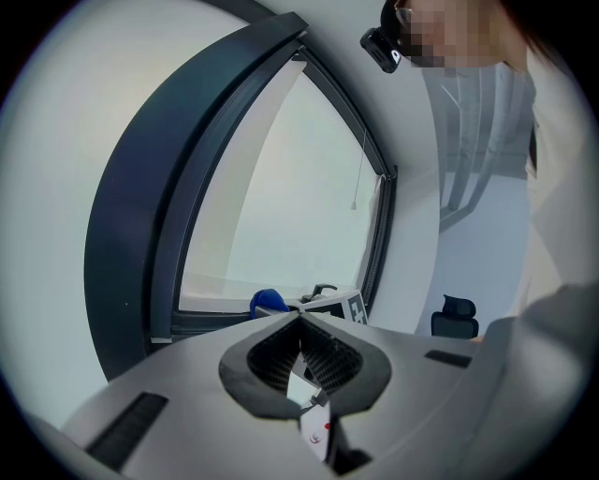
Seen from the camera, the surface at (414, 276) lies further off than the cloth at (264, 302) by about 32.3 cm.
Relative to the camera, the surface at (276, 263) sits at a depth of 36.7 cm.
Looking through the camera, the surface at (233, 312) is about 24.5 cm away.
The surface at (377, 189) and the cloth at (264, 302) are 82.0 cm apart.
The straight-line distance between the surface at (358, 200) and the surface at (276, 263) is 49.5 cm.
